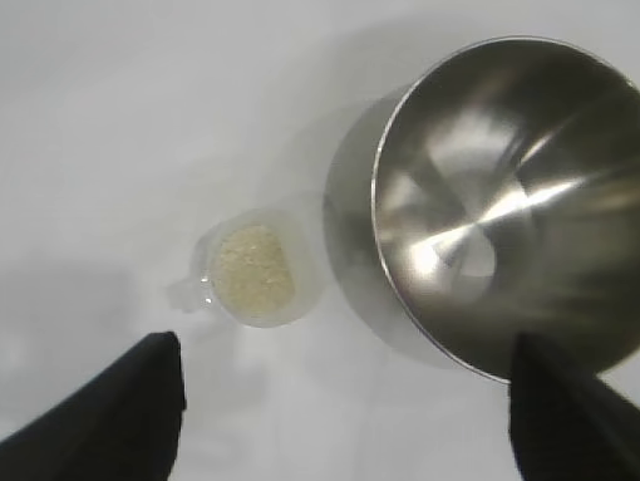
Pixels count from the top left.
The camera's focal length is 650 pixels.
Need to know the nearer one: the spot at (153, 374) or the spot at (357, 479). The spot at (153, 374).
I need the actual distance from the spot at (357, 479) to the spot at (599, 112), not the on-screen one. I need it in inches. 11.5 in.
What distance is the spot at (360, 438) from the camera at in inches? 17.4 in.
